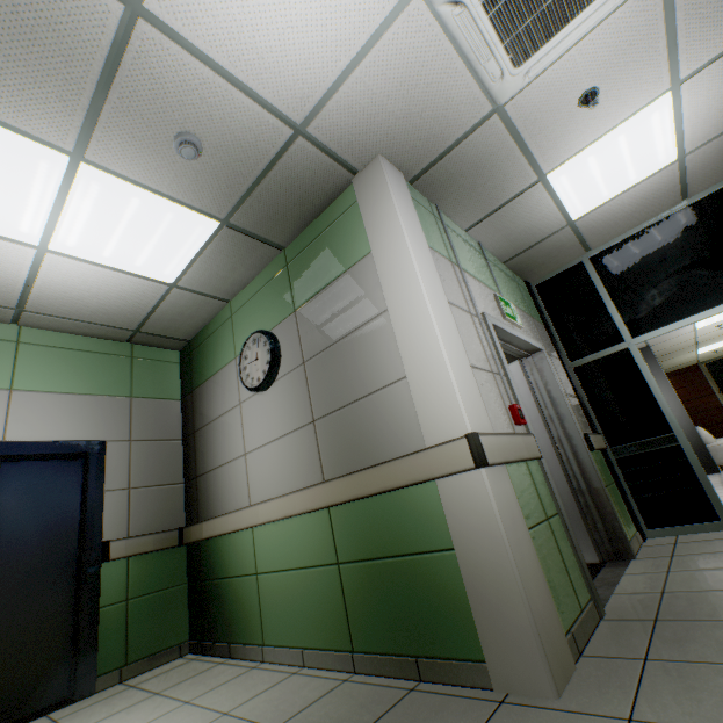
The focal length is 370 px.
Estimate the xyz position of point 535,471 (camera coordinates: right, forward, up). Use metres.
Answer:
(1.18, 2.52, -0.75)

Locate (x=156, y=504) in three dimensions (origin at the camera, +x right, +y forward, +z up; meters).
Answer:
(-2.18, 3.92, -1.51)

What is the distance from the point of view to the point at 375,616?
2.26m

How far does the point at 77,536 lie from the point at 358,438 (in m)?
2.98

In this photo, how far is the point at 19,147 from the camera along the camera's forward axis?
86.9 inches

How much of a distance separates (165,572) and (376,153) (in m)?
4.34

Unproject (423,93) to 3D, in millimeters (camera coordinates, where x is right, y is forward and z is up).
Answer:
(403, 2438, 1754)

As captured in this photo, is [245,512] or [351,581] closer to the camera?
[351,581]

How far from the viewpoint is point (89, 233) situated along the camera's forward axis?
2870 mm

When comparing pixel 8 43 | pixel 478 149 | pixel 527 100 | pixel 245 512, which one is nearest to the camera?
pixel 8 43

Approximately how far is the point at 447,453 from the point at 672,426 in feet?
11.3

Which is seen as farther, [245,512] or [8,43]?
[245,512]

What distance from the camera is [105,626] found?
3.25 m

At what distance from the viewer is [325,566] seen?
102 inches

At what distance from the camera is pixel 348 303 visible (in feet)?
9.22

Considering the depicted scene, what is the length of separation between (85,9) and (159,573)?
4.31m

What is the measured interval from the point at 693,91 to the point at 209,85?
11.6 ft

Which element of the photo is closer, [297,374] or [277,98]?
[277,98]

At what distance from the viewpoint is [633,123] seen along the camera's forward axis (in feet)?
9.98

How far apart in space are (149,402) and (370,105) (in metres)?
3.80

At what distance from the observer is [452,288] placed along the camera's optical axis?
282 cm

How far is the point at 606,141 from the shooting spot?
3.15 meters

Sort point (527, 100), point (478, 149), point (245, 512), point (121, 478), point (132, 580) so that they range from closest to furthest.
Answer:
point (527, 100) → point (478, 149) → point (245, 512) → point (132, 580) → point (121, 478)
